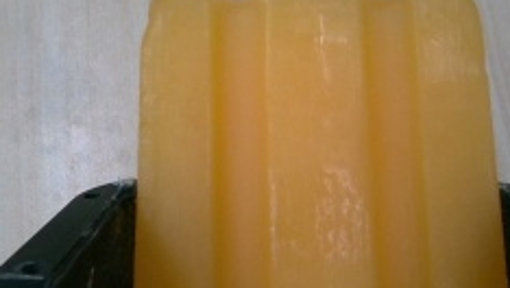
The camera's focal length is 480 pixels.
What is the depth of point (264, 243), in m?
0.09
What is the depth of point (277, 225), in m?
0.09
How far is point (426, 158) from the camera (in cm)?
9.6
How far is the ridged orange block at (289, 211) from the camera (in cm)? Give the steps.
Physical size ≈ 6.1 cm
Opposite edges: (138, 211), (498, 211)
Apparent size = 498 - 138 = 360 px
Distance from the camera = focal length · physical size / apparent size = 480 · 6.1 / 360 = 8.1 cm
